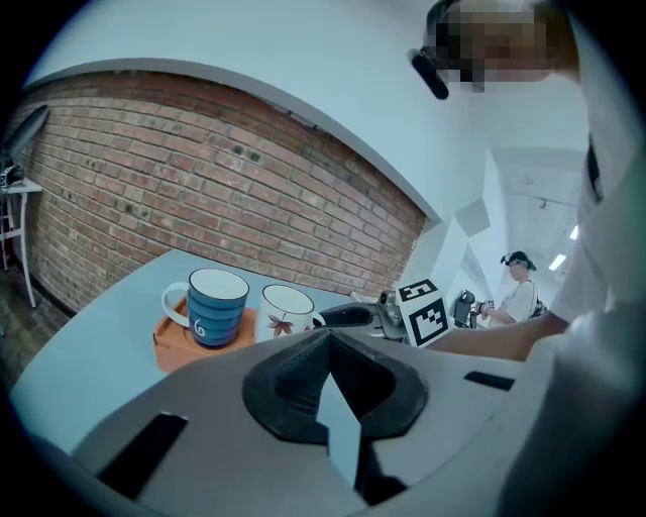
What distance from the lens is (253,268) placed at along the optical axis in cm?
59.5

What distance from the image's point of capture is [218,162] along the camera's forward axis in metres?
0.431

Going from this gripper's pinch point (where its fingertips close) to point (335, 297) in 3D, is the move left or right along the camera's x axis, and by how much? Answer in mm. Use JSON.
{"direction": "right", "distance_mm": 41}

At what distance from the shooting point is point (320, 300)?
63.5cm

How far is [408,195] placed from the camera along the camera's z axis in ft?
2.412

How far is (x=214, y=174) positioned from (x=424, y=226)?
1181 millimetres

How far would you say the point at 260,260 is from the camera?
1.960 ft

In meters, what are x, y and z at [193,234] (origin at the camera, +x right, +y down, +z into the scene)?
(-0.497, -0.087, 0.465)

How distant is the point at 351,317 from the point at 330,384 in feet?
0.505

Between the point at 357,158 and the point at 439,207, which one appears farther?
the point at 439,207

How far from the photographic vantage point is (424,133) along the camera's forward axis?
1.871ft

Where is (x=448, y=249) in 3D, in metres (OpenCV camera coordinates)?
(0.790, -0.051, 0.824)

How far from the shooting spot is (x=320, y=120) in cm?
44.8

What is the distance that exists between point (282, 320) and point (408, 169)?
0.775 meters

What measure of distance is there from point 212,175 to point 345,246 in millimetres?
638

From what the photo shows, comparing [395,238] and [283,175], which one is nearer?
[283,175]

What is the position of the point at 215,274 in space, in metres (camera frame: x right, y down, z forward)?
(-0.146, 0.022, 0.176)

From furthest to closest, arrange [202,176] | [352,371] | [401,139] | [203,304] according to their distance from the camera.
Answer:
[401,139] → [202,176] → [203,304] → [352,371]

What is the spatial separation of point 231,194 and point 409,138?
80.3 centimetres

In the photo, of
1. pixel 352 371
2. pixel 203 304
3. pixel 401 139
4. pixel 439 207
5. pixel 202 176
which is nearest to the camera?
pixel 352 371

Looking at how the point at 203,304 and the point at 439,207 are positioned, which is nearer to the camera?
the point at 203,304

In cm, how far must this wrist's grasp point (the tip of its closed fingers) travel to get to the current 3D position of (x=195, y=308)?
14.9

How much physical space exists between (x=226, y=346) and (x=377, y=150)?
2.387 feet

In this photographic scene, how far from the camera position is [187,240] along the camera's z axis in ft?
1.508

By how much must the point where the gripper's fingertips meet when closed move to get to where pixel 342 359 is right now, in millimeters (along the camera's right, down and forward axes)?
(3, 15, -19)

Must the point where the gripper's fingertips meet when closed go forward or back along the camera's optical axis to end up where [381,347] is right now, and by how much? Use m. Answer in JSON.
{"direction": "back", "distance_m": 0.031}

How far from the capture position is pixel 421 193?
666mm
